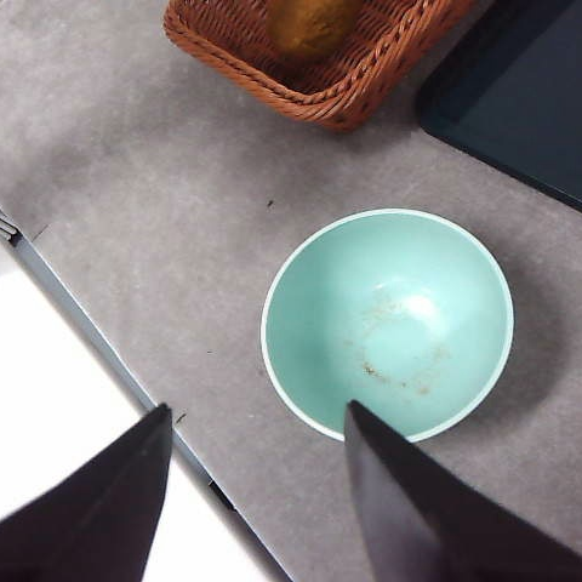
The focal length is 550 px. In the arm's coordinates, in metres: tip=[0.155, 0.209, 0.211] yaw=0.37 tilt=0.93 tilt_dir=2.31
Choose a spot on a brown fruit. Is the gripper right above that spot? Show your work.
Brown fruit: at (309, 24)
Where the gripper would land: (417, 507)
Gap right in the image ~ -0.023 m
Gap up in the image ~ 0.297 m
Image right, in the arm's axes = (cos(yaw), sin(yaw)) = (cos(0.37), sin(0.37)) = (0.932, 0.362)
Image up, in the arm's axes = (-sin(yaw), cos(yaw)) = (-0.362, 0.932)
Move = gap right * image right + gap up * image up = -0.023 * (0.932, 0.362) + 0.297 * (-0.362, 0.932) = (-0.129, 0.268) m
Goal = tip + move = (0.155, 0.209) + (-0.129, 0.268) = (0.026, 0.477) m
Distance to move = sqrt((-0.129)**2 + 0.268**2) = 0.297 m
Lined up (within 0.02 m)? 0.297 >= 0.02, so no
